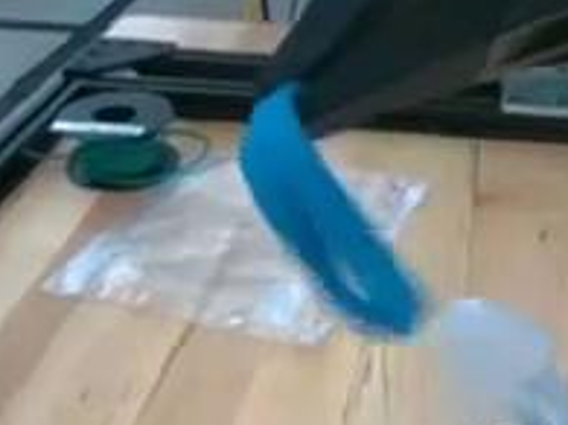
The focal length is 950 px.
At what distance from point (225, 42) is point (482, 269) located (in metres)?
0.333

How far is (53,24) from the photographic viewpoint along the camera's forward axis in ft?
9.653

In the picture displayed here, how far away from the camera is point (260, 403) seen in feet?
1.360

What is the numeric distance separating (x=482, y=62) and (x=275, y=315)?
326 mm

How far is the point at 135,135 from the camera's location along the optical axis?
578 millimetres

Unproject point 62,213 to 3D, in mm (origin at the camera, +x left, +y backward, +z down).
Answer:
(122, -566, 3)

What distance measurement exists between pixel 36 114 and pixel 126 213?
113mm

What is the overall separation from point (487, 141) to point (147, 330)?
0.267 metres

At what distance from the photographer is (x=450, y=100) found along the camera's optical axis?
0.630 meters

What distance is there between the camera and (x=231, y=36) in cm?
76.3

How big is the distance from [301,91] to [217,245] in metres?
0.373

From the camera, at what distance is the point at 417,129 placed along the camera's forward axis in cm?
62.9

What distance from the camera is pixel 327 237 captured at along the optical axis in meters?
0.131

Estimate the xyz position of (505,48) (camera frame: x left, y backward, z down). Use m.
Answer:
(-0.036, -0.152, -0.027)

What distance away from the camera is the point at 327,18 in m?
0.154

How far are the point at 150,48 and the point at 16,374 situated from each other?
0.330 m

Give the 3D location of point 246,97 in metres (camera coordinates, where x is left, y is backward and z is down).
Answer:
(0.022, -0.656, -0.075)

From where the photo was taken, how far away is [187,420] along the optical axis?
0.409 metres
